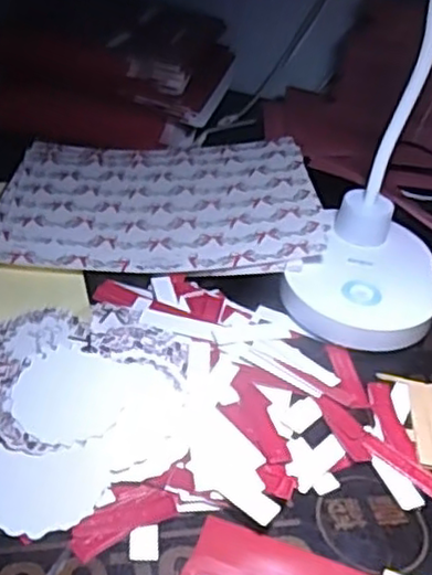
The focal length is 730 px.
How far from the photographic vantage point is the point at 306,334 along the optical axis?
1.800ft

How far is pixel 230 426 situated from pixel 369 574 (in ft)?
0.370

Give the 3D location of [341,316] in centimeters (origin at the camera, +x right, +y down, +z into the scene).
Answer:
(9.2, 2.1, 54.8)

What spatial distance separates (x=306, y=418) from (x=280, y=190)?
0.779 feet

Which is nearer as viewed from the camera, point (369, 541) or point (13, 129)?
point (369, 541)

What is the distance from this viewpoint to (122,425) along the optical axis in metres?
0.445

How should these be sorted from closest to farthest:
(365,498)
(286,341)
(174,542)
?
(174,542) < (365,498) < (286,341)

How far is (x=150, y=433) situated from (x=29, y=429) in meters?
0.073

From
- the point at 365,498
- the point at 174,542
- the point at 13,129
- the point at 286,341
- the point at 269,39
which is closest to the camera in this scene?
the point at 174,542

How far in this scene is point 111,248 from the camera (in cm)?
58.9

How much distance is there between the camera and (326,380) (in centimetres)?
51.3

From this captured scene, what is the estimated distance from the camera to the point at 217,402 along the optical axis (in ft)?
1.562

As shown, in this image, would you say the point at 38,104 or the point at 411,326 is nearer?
the point at 411,326

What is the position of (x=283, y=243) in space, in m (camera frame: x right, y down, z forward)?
(0.053, -0.035, 0.581)

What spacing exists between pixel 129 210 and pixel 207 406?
229 millimetres

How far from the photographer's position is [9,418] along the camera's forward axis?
437mm

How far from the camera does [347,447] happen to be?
0.469 metres

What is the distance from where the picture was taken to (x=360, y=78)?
727 mm

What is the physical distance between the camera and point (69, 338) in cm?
48.7

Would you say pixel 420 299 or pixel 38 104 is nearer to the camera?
pixel 420 299

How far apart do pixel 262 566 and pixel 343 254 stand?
27.8cm

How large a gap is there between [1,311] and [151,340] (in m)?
0.113

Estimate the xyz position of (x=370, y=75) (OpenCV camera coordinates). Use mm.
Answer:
(150, -206, 718)
